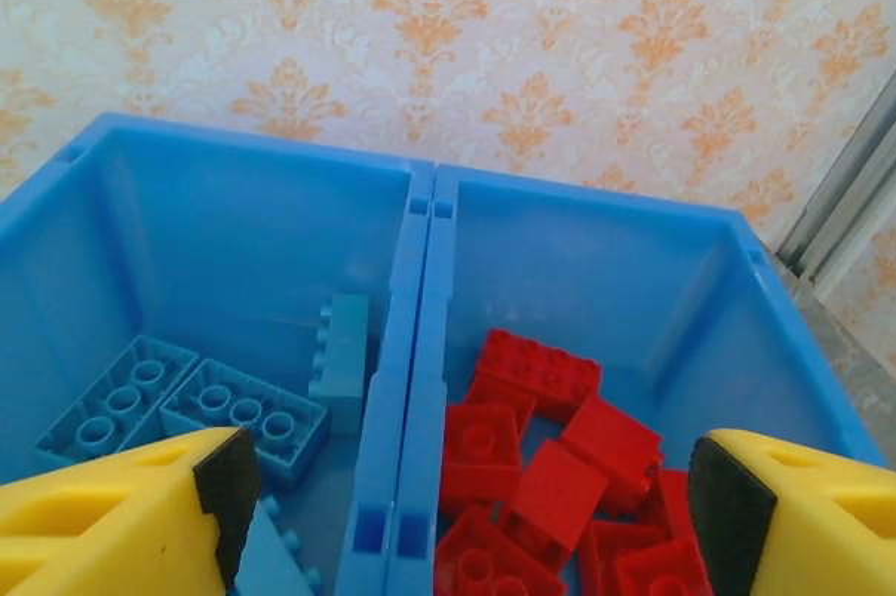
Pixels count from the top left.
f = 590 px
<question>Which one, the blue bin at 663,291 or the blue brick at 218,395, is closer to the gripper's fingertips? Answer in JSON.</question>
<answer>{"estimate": "blue brick"}</answer>
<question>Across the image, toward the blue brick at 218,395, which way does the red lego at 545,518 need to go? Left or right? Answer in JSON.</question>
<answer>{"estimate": "left"}</answer>
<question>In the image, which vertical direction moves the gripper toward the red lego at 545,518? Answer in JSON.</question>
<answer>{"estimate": "down"}</answer>
